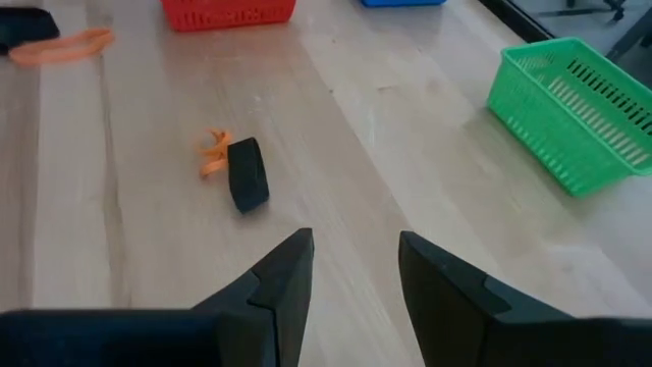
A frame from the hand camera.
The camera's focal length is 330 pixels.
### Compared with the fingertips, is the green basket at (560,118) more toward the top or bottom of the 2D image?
top

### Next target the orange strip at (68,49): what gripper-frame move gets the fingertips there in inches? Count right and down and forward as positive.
[-9.6, -2.6, 8.7]

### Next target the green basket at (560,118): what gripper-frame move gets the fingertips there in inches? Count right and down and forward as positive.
[7.1, -0.5, 6.9]

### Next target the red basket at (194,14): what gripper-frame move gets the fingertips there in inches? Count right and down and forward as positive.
[-5.6, -3.9, 10.4]

